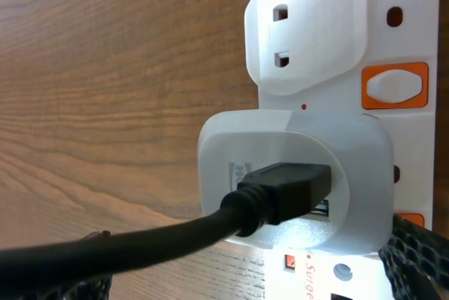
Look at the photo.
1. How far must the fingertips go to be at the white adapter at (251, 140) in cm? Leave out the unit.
3.9
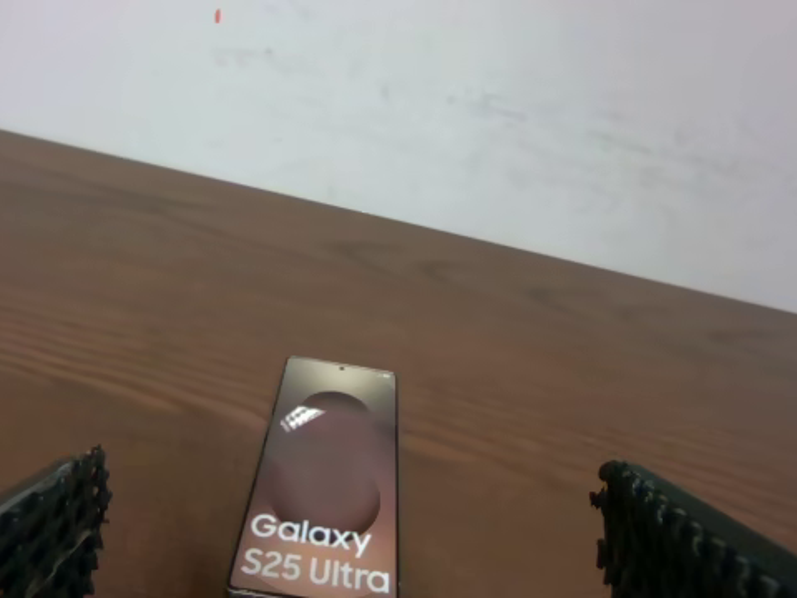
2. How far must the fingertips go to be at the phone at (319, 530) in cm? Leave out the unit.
18.1
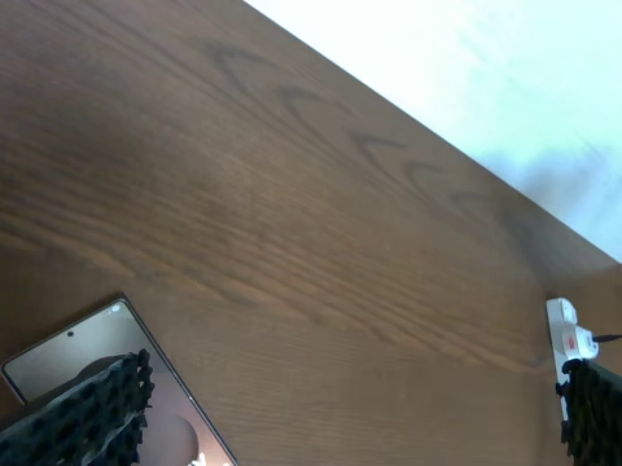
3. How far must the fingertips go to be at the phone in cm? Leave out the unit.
26.5
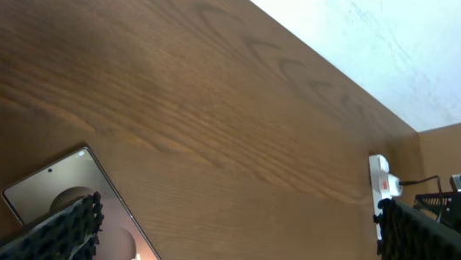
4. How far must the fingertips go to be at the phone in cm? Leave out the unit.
24.8
